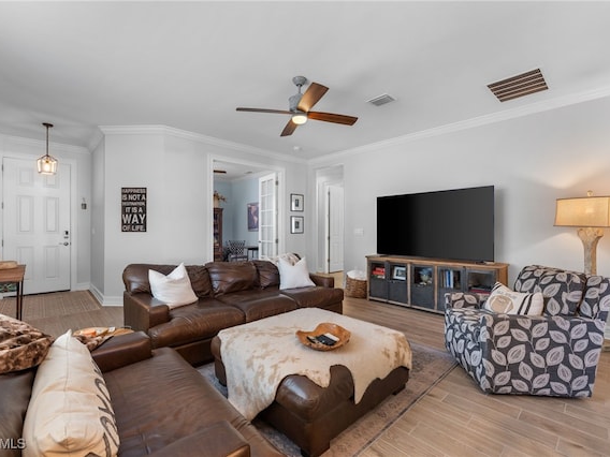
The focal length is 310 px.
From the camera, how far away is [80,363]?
1180 mm

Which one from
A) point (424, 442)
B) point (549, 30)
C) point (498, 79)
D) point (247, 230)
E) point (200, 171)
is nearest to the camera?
point (424, 442)

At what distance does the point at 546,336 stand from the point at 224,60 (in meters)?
3.32

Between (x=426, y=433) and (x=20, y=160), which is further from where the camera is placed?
(x=20, y=160)

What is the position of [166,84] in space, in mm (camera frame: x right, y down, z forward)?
(-1432, -1494, 3126)

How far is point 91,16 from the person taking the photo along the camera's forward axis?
6.96ft

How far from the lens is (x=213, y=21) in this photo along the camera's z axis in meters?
2.21

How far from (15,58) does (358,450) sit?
13.3ft

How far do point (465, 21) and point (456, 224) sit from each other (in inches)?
104

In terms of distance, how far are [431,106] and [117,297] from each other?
505 centimetres

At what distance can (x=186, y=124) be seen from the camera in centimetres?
436

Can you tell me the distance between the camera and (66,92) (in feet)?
10.8

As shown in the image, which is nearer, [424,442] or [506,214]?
[424,442]

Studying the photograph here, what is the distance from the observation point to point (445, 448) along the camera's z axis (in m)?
1.75

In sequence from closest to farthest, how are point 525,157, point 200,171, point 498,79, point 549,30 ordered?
1. point 549,30
2. point 498,79
3. point 525,157
4. point 200,171

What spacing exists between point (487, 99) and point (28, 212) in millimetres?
7055

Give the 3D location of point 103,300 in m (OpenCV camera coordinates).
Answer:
(-3.01, 1.08, 4.48)

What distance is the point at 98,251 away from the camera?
488cm

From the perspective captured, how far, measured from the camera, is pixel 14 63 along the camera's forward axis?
2.70m

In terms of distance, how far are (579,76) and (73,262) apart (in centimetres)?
762

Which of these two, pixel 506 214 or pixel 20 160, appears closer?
pixel 506 214

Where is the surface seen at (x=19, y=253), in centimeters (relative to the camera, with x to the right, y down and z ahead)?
(-480, 42, 500)

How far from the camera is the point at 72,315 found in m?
4.00
